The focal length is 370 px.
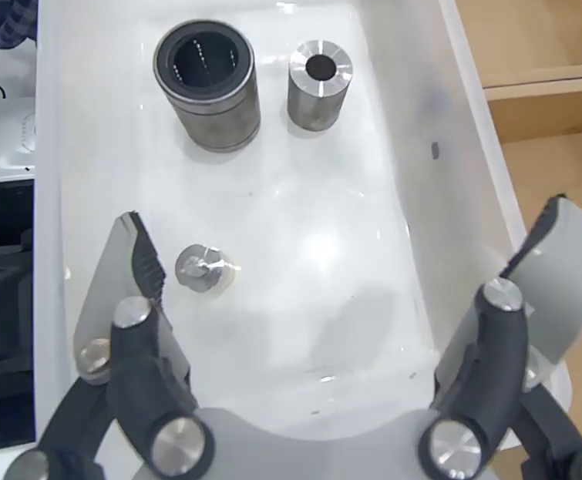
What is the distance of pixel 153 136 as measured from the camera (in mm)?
256

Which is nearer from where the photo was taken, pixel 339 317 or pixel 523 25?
pixel 339 317

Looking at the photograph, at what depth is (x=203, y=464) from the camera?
6.1 centimetres

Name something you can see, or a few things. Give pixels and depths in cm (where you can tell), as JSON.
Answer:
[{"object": "grey metal cylinder", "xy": [321, 83], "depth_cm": 21.1}, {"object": "small silver stud", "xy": [203, 267], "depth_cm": 22.7}, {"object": "dark ring bearing", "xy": [207, 83]}]

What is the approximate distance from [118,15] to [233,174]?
5.90 inches

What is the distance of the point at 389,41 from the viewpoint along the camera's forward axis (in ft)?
0.776

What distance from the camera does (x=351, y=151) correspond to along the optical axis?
25.9 centimetres

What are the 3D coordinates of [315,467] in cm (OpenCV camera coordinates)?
(0.4, 3.5, 6.0)

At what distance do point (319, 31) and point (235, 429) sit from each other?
281mm

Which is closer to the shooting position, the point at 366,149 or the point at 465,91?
the point at 465,91

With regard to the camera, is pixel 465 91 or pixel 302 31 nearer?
pixel 465 91

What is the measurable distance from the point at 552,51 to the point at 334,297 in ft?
0.894

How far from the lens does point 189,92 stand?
7.44 inches

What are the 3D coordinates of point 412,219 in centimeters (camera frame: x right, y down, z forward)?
(8.1, -1.4, 24.9)

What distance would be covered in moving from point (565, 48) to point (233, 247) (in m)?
0.317

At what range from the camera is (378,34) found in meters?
0.254

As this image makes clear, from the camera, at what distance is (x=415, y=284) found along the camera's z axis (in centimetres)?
24.8

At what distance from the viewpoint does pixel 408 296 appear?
249mm
